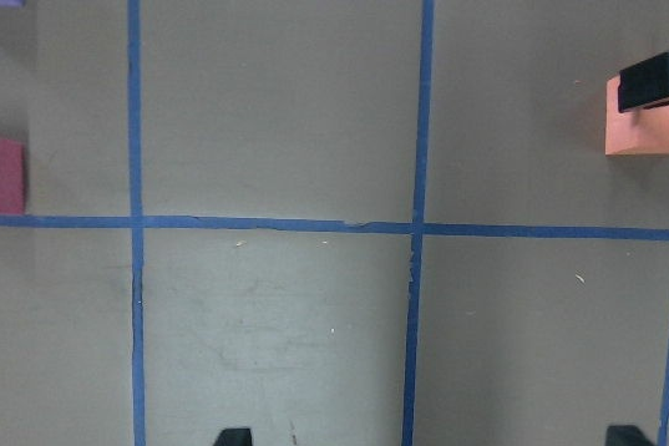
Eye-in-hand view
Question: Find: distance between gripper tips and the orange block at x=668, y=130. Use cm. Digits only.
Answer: 38.7

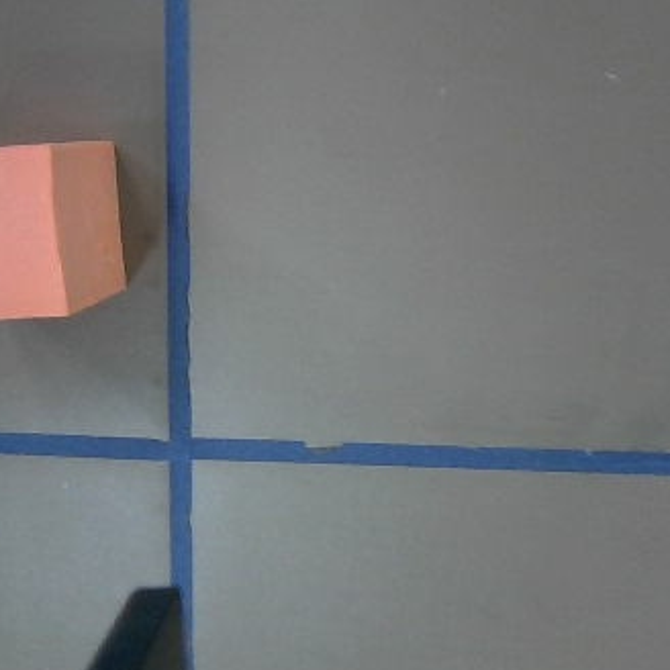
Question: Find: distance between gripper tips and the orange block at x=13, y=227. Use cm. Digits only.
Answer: 24.0

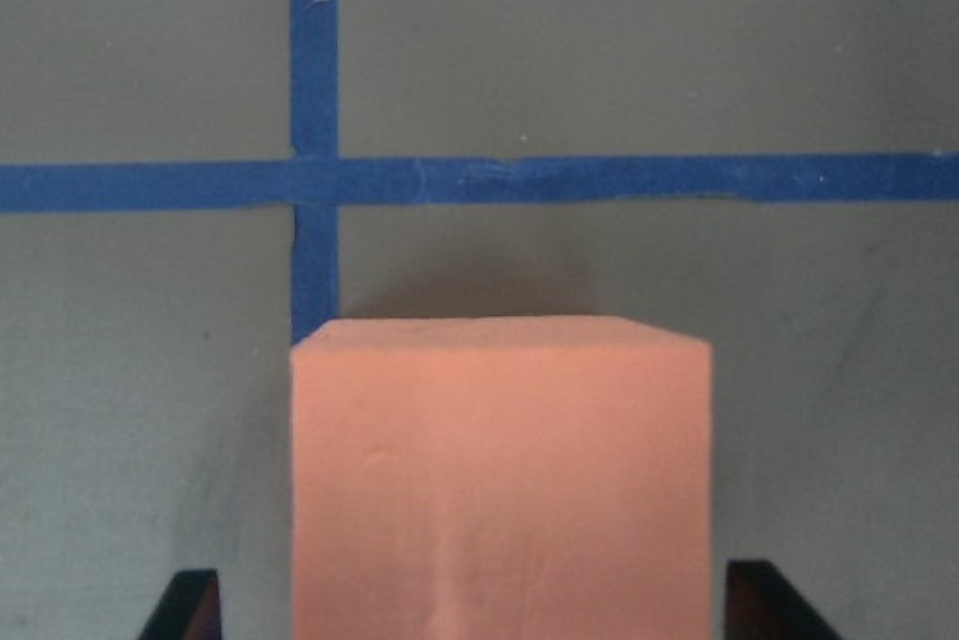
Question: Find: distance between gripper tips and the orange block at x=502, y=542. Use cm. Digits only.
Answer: 5.1

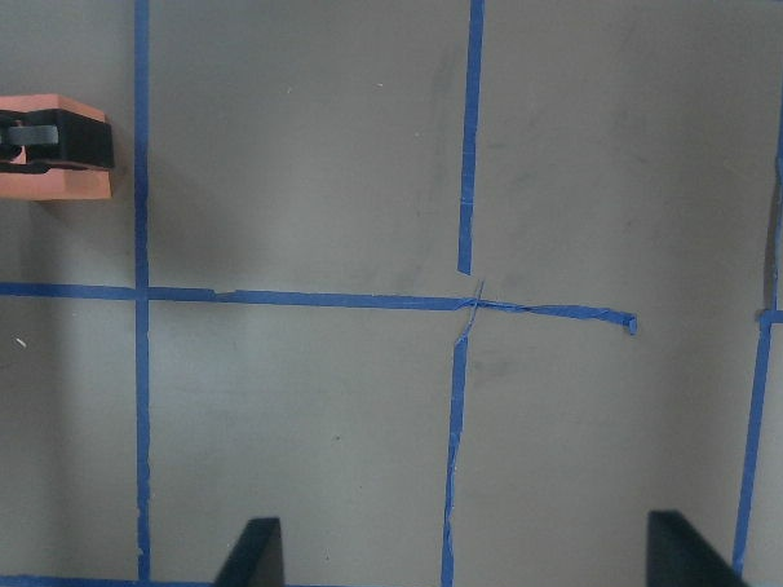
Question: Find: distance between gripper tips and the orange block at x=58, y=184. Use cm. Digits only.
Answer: 35.6

